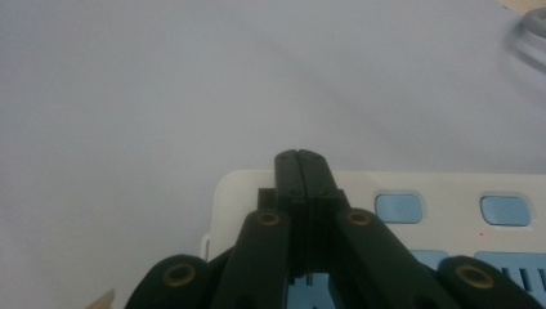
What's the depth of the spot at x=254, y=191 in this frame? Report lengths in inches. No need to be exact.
5
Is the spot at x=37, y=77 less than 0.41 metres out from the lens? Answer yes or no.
yes
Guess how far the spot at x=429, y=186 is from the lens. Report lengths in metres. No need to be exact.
0.12
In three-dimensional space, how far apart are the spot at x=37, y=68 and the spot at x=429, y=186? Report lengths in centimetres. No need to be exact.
23
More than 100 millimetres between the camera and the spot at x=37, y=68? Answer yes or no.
yes
